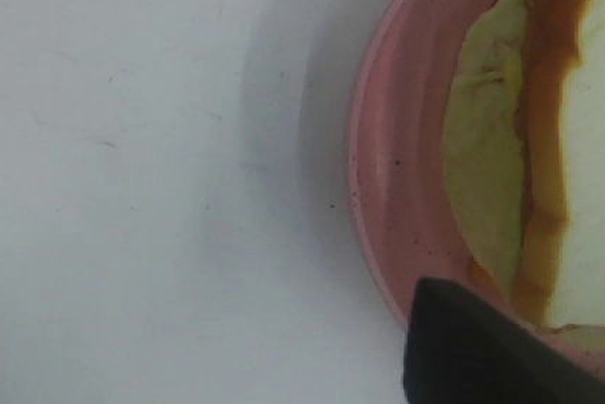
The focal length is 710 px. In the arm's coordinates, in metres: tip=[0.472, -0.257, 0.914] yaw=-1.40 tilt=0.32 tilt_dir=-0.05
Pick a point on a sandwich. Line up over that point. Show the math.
Sandwich: pixel (585, 132)
Where the gripper would land: (158, 202)
Offset right in the image ≈ 0.142 m
Offset up in the image ≈ 0.031 m
Image right, in the arm's axes = (cos(yaw), sin(yaw)) = (cos(-1.40), sin(-1.40)) = (0.170, -0.985)
Image up, in the arm's axes = (-sin(yaw), cos(yaw)) = (0.985, 0.170)
Move = offset right × image right + offset up × image up = 0.142 × (0.170, -0.985) + 0.031 × (0.985, 0.170) = (0.055, -0.135) m
New position = tip + move = (0.472, -0.257) + (0.055, -0.135) = (0.527, -0.392) m
Distance to move = √(0.055² + (-0.135)²) = 0.146 m
Lined up to begin with (within 0.02 m)? 0.146 ≥ 0.02, so no
